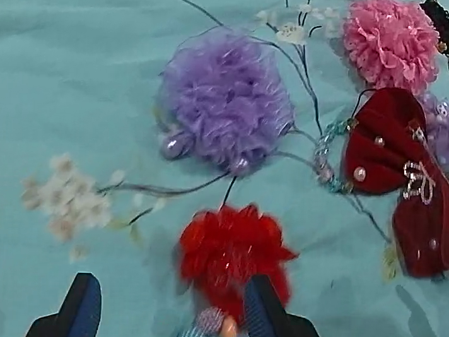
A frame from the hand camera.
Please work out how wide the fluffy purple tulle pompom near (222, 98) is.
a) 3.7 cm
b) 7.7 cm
b)
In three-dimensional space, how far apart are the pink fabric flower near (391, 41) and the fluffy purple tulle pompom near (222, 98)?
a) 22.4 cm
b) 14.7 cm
b)
